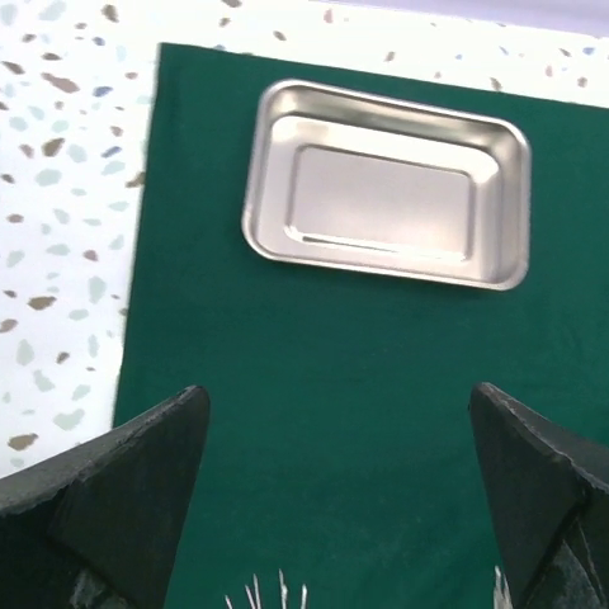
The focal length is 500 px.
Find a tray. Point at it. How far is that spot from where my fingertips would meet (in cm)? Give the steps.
Where the fingertips would meet: pixel (339, 390), depth ≈ 14.8 cm
Tray: pixel (368, 183), depth ≈ 46.1 cm
Ahead = object depth - fingertip depth = 46.1 - 14.8 = 31.3 cm
Right of the fingertips ≈ 0.9 cm
Down from the fingertips ≈ -14.1 cm
Total distance = √(ahead² + right² + down²) = √(31.3² + 0.9² + (-14.1)²) = 34.3 cm
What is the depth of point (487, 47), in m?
0.52
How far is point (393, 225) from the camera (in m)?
0.46
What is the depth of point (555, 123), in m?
0.51
